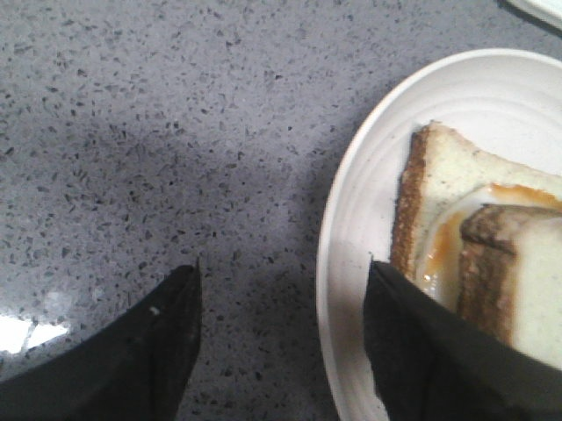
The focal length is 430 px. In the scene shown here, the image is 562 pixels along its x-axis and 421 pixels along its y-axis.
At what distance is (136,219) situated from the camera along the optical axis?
14.5 centimetres

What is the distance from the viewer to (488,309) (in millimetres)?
125

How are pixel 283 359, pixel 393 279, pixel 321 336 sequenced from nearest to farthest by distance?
pixel 393 279 < pixel 321 336 < pixel 283 359

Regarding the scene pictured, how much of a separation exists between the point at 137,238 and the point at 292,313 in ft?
0.20

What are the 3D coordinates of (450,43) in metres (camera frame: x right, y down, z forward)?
(0.079, -0.070, 0.204)

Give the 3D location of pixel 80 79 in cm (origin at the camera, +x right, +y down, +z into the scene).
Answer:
(-6.8, -3.8, 14.7)

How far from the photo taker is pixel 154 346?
0.08m

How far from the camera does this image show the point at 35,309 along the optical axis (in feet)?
0.43

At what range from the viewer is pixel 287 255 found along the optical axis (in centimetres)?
16.0

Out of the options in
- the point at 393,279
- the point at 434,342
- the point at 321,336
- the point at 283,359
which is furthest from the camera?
the point at 283,359

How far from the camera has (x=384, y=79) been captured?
0.19 meters

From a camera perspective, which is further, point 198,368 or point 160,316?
point 198,368

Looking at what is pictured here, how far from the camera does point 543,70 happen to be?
186 mm

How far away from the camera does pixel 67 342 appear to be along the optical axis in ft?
0.43

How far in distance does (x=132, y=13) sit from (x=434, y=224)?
133 millimetres

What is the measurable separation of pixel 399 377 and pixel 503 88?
14.9cm

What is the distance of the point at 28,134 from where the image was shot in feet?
0.46

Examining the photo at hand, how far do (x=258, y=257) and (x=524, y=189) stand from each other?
0.11 meters

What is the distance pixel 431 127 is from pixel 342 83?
4.0 centimetres

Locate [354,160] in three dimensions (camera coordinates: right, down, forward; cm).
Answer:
(2.5, -1.0, 14.8)

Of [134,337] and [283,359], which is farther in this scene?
[283,359]

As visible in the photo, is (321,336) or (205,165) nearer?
(321,336)

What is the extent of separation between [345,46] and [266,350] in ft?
0.42
